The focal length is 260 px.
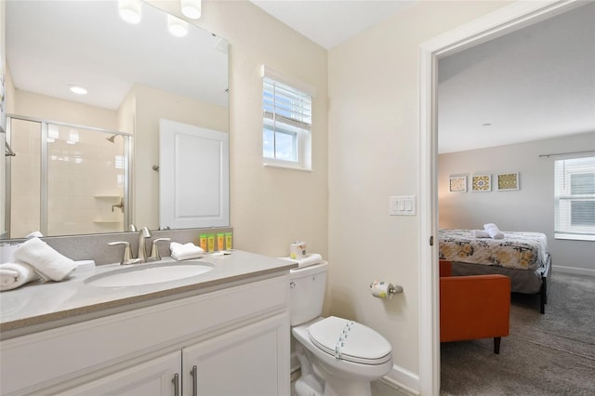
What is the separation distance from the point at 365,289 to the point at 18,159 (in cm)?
197

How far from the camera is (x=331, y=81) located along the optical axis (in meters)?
2.16

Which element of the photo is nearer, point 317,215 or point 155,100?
point 155,100

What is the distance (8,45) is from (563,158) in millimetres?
6921

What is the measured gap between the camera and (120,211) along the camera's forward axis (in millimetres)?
1235

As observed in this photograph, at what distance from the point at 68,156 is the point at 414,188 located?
1.77 meters

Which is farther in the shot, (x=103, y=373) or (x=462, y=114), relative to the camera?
(x=462, y=114)

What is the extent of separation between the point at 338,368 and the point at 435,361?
2.26 feet

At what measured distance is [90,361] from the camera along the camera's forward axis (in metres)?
0.68

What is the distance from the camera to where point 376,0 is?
5.39 feet

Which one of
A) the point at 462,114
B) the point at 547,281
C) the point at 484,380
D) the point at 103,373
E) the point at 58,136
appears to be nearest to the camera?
the point at 103,373

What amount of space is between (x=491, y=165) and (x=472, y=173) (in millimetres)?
364

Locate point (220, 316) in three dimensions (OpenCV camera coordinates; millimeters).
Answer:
(-270, 417, 928)

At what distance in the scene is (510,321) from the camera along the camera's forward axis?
2684mm

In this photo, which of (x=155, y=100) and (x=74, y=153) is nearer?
(x=74, y=153)

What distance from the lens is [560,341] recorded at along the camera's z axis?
2.25 m

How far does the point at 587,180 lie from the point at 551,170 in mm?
484

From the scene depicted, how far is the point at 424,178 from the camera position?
5.20ft

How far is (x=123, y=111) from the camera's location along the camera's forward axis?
125 cm

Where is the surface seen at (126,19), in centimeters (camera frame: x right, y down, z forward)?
(-81, -85, 125)

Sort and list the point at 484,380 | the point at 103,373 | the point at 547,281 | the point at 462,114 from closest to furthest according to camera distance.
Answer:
the point at 103,373 < the point at 484,380 < the point at 547,281 < the point at 462,114

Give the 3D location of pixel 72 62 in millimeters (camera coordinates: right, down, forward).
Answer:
(-968, -583, 1137)

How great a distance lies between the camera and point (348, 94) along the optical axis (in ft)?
6.66
